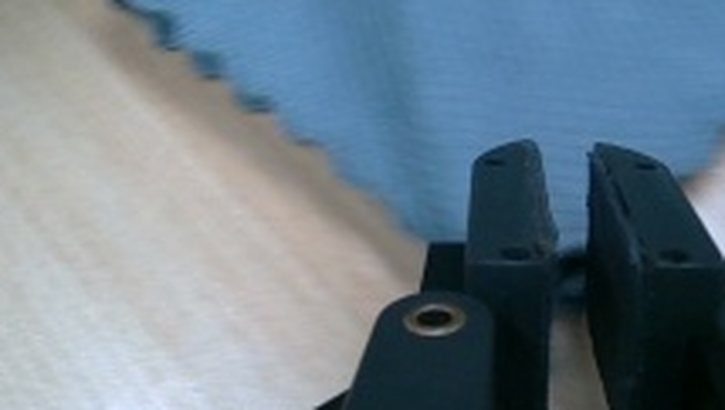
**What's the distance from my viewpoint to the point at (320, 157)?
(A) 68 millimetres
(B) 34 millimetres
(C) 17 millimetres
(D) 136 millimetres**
(D)

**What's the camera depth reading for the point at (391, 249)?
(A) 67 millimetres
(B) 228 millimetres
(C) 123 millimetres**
(C)

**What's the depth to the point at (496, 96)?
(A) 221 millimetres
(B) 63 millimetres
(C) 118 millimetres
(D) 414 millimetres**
(C)

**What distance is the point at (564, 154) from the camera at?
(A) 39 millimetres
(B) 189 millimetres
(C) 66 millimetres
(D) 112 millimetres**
(D)

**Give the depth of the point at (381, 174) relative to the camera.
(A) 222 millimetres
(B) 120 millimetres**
(B)

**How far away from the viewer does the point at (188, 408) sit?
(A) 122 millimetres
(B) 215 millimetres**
(A)

